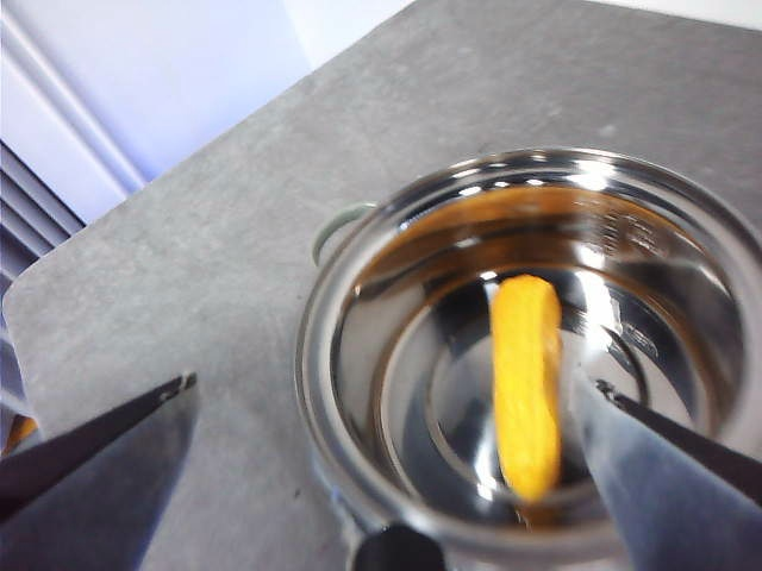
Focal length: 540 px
Seen from the camera, the corn at (x=526, y=383) lies at a depth of 29.8 cm.
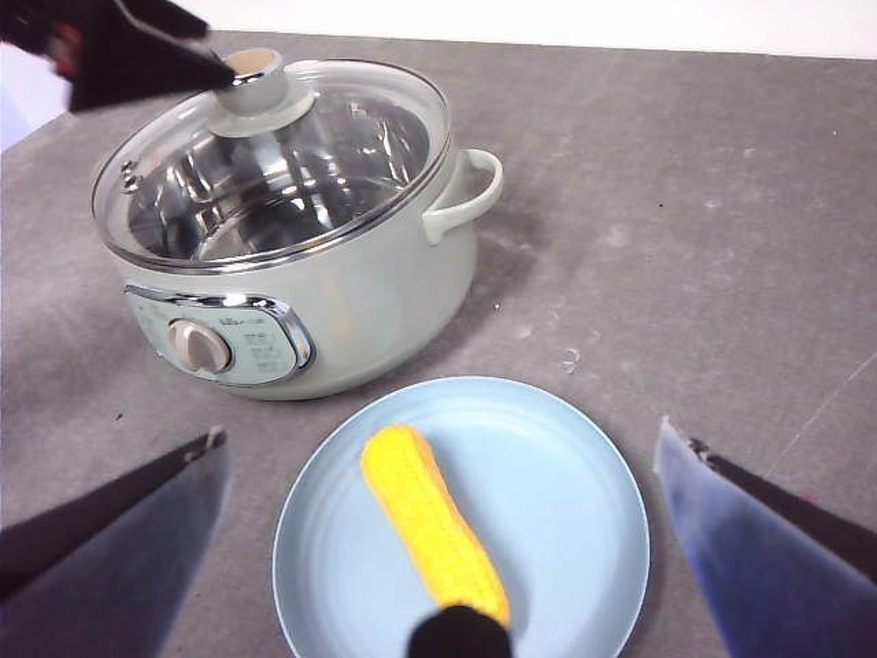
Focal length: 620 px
Seen from the camera, the steamer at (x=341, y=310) lies at a depth of 35.7 cm.
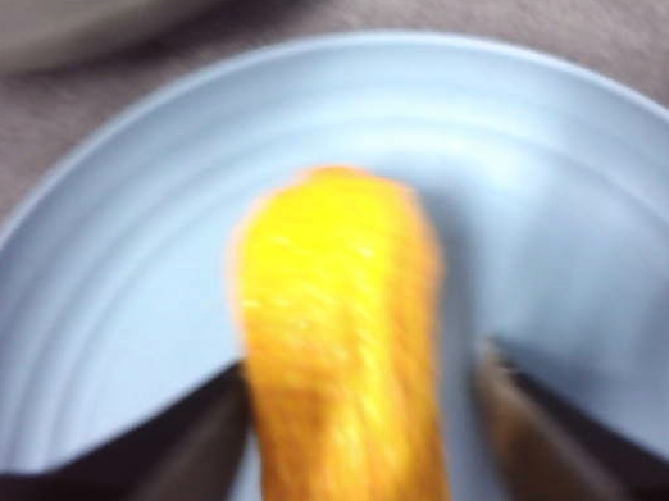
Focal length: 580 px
Seen from the camera, the corn lies at a depth of 10.4 cm.
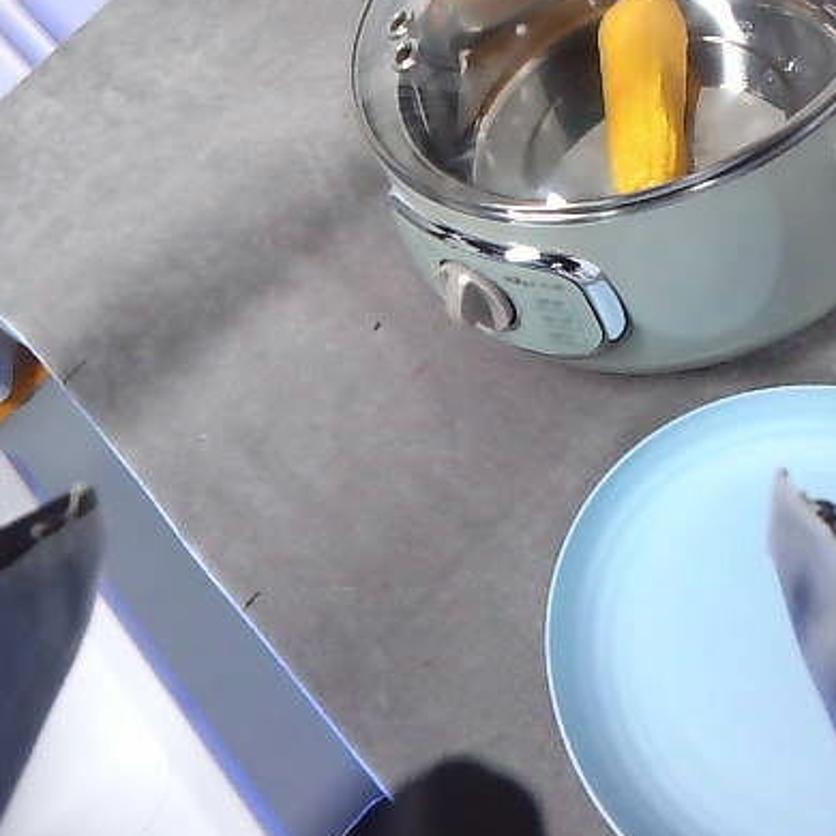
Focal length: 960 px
Seen from the camera, the plate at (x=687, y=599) lies at a depth of 39.4 cm.
